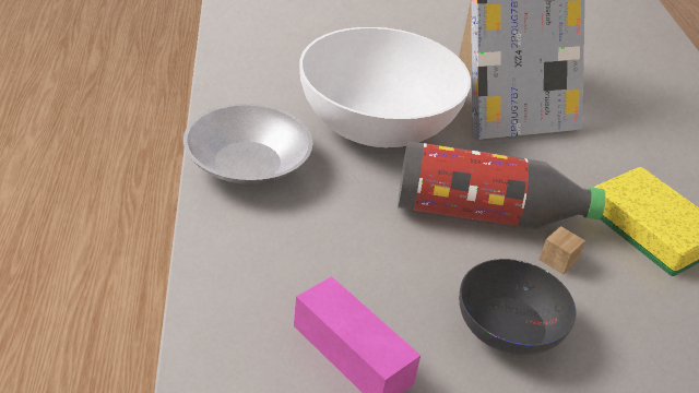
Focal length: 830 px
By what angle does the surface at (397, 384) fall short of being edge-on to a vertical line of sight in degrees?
About 0 deg.

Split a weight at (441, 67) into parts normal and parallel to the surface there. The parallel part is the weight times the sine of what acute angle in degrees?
About 72 deg.

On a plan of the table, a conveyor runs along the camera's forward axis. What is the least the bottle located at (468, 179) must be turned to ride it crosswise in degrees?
About 7 deg.

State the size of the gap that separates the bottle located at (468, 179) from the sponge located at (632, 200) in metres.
About 0.009 m.

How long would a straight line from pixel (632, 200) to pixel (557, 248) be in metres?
About 0.113 m.

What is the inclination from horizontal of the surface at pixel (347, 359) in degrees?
About 90 deg.

